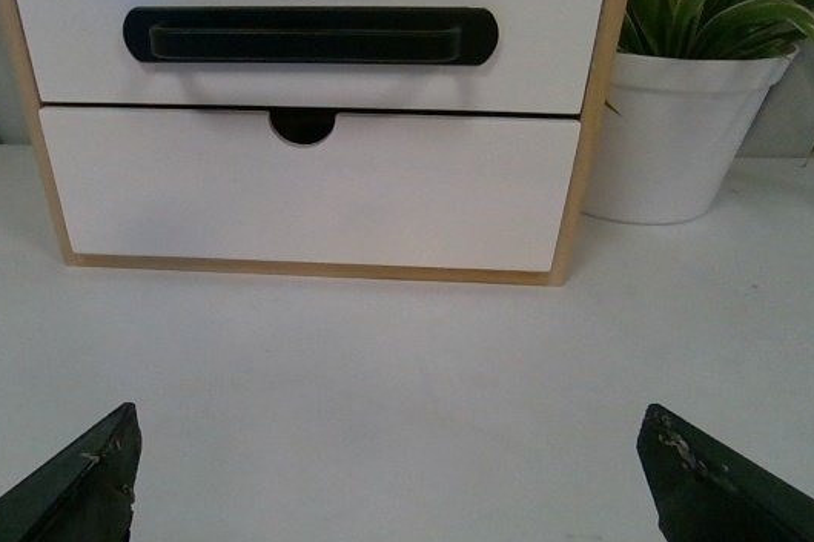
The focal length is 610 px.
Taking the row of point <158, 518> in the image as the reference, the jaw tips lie above it.
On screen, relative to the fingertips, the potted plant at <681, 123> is higher.
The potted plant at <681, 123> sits 0.439 m from the gripper's fingertips.
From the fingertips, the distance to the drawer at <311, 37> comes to 0.263 m.
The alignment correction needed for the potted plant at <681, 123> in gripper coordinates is 0.245 m to the right and 0.050 m down.
